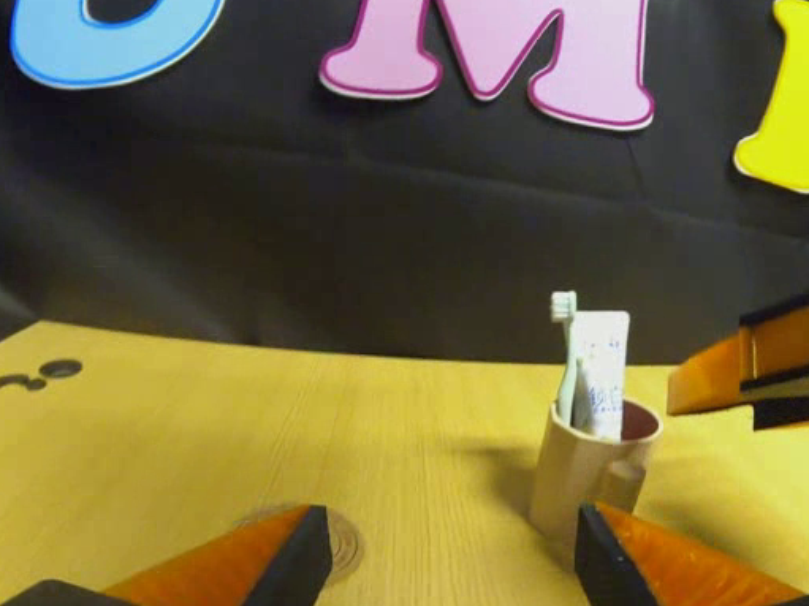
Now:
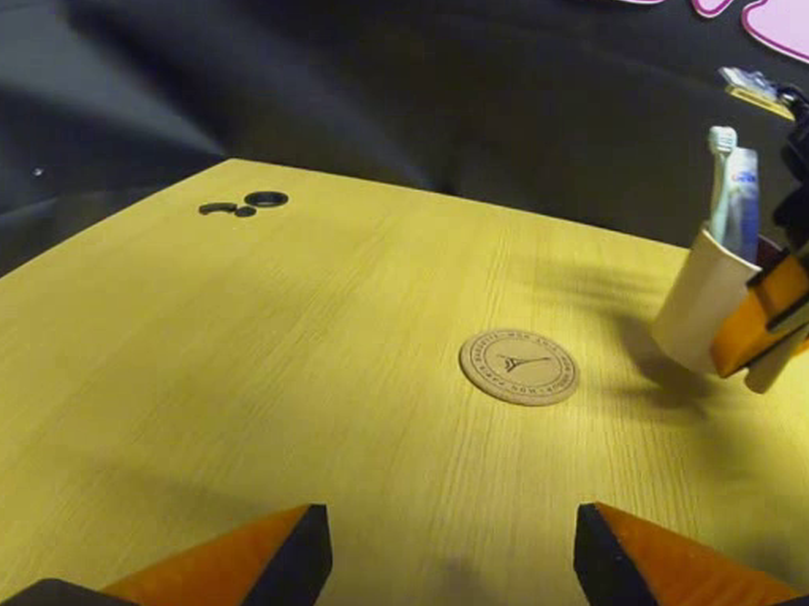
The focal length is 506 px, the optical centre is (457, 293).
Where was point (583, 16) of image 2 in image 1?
[348, 125]
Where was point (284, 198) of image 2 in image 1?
[78, 366]
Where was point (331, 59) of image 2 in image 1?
[103, 206]
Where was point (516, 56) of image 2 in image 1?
[283, 181]
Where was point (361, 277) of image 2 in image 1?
[128, 456]
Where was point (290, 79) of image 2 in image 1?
[70, 232]
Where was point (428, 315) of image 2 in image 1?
[190, 498]
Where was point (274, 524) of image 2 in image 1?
on the gripper
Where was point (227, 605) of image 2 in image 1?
on the gripper
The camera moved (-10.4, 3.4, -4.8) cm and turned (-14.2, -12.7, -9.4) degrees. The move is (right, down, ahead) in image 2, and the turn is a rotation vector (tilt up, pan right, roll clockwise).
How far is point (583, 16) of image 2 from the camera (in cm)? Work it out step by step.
Match in image 1: (348, 125)
Lens distortion: too large to triangulate
Depth ~ 46.1 cm
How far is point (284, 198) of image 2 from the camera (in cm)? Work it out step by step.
Match in image 1: (78, 366)
Lens distortion: too large to triangulate
Depth ~ 53.5 cm
